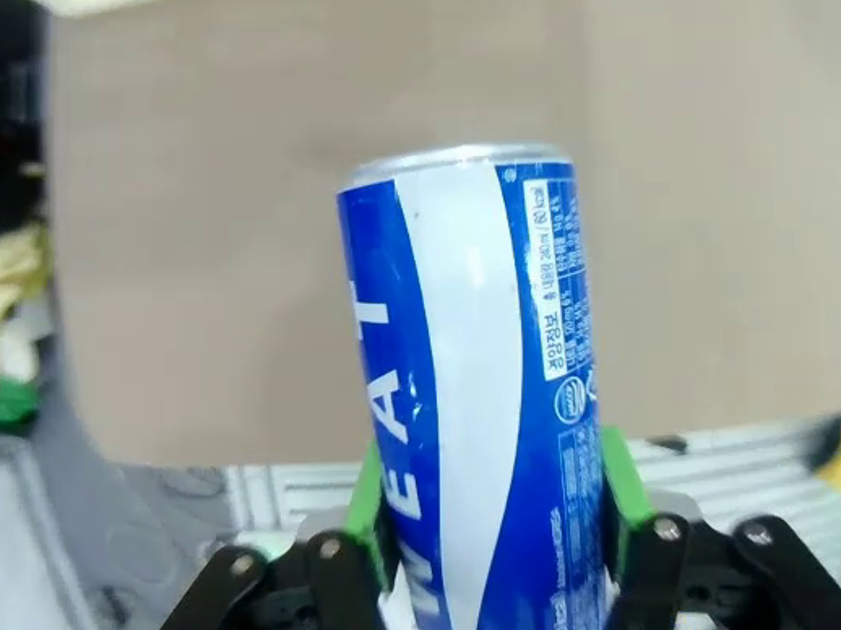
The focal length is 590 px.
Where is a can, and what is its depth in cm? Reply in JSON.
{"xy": [465, 254], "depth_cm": 10.0}
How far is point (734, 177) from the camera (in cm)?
41.3
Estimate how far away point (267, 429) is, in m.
0.41
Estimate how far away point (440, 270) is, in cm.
10.1
